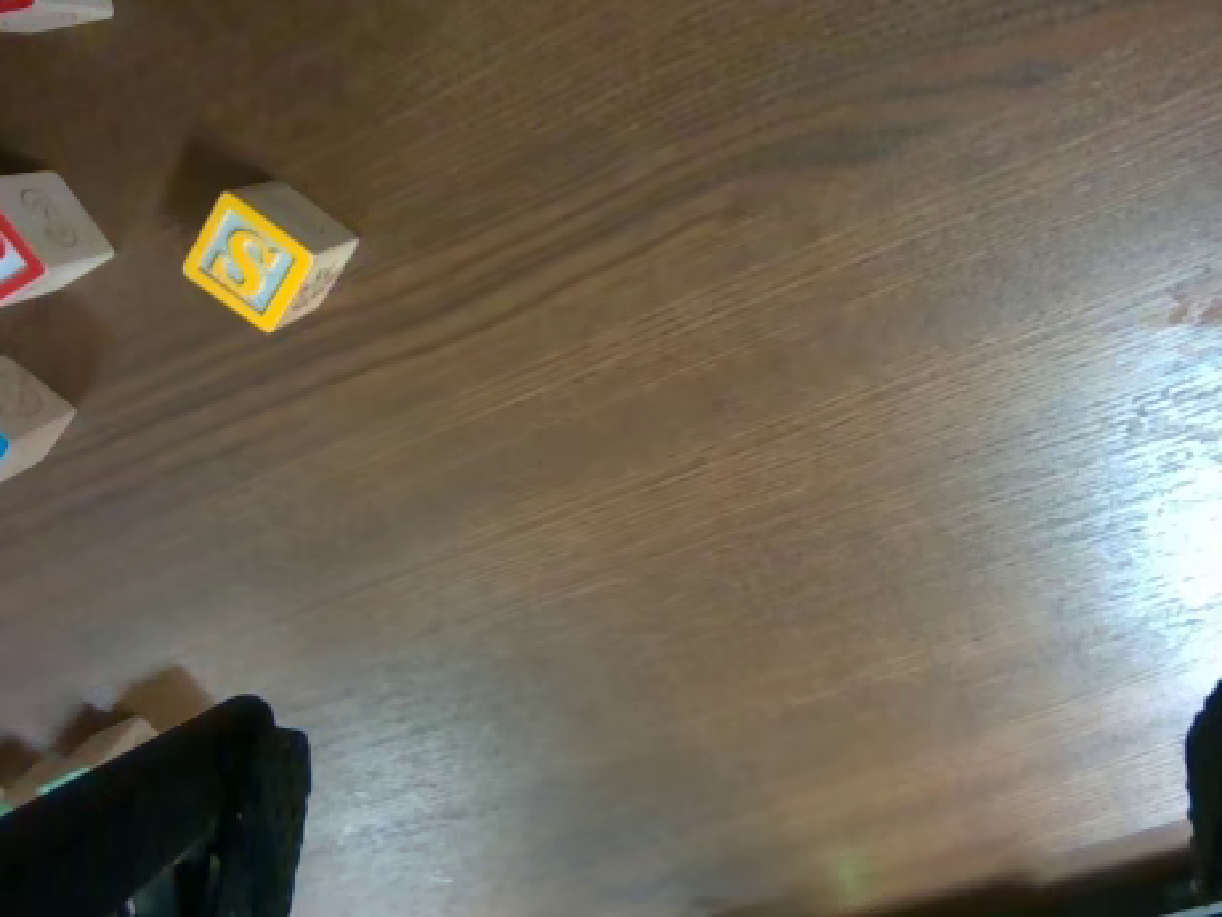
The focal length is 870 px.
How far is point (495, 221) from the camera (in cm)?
27.2
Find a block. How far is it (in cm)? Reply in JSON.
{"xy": [272, 251], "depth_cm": 24.8}
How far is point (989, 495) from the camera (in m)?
0.298
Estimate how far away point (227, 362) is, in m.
0.296
